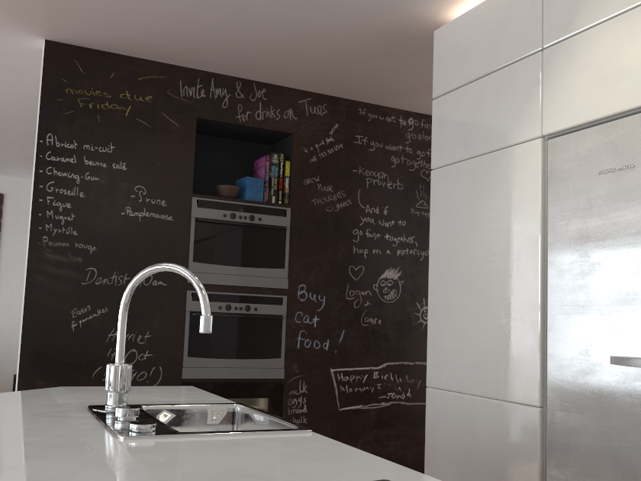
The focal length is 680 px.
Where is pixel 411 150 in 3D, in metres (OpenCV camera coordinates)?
(0.57, -0.57, 4.31)

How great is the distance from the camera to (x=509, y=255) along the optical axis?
8.03ft

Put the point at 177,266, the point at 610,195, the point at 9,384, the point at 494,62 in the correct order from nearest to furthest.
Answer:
the point at 177,266 → the point at 610,195 → the point at 494,62 → the point at 9,384

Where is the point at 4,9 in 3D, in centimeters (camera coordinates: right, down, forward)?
(-143, -105, 303)

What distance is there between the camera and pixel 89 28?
321 cm

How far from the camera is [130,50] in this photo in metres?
3.46

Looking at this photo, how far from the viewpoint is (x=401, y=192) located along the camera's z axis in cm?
425

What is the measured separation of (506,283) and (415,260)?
180 centimetres

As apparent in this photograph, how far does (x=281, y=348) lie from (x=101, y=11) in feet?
6.42

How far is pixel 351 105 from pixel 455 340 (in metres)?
1.93

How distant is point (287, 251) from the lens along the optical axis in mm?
3847

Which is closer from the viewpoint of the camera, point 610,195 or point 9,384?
point 610,195

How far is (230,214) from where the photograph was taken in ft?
12.2

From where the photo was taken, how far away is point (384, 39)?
10.7 feet

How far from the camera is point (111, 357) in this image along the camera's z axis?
11.0 feet

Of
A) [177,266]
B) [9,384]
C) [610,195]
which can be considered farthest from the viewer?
[9,384]

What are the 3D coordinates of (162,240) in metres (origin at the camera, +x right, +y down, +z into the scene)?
(-0.83, 0.00, 3.53)

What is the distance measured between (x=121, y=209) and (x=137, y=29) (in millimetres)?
893

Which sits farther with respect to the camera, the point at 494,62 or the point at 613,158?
the point at 494,62

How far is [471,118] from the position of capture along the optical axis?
270 cm

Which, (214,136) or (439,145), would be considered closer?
(439,145)

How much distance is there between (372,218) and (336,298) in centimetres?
54

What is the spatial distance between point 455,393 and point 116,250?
1833mm
